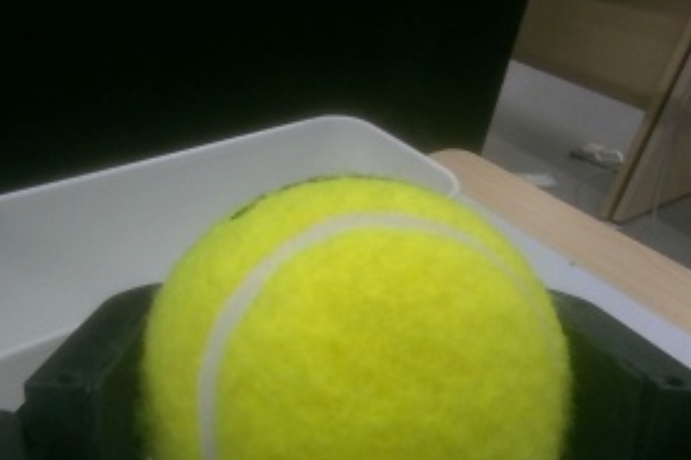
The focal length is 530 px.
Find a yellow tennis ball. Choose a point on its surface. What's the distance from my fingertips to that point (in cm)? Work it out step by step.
Where the fingertips would meet: at (337, 322), depth ≈ 11.2 cm
Yellow tennis ball: at (356, 361), depth ≈ 6.4 cm
Ahead = object depth - fingertip depth = 6.4 - 11.2 = -4.8 cm
Right of the fingertips ≈ -0.2 cm
Down from the fingertips ≈ 0.1 cm
Total distance = √(ahead² + right² + down²) = √((-4.8)² + (-0.2)² + 0.1²) = 4.8 cm
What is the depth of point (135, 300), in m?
0.090
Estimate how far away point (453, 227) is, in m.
0.073
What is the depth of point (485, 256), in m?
0.072
